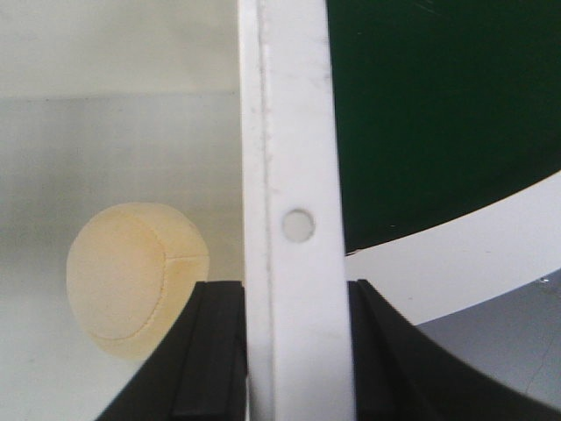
Can you tell how far the spot at (x=453, y=402) is from the camera?
(A) 2.1 centimetres
(B) 6.5 centimetres
(C) 4.5 centimetres
(D) 3.0 centimetres
(B)
Can you tell how far the spot at (x=288, y=215) is from the camera?
(A) 13.0 centimetres
(B) 8.9 centimetres
(B)
Can you tell how far the spot at (x=86, y=165) is from the camera?
(A) 126.6 centimetres
(B) 248.5 centimetres
(C) 64.5 centimetres
(D) 32.9 centimetres
(D)
